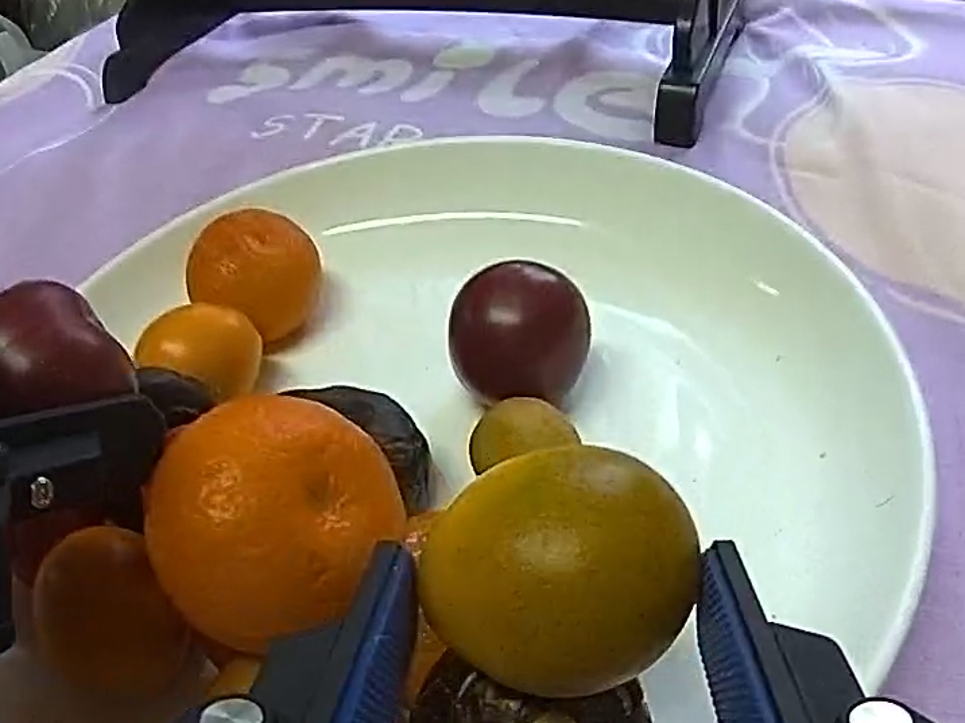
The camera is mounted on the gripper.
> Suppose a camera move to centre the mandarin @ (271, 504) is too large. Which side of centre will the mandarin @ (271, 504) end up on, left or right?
Right.
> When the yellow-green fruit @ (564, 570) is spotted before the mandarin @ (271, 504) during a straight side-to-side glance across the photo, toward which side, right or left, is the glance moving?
Left.
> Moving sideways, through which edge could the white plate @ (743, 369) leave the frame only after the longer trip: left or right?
Left.
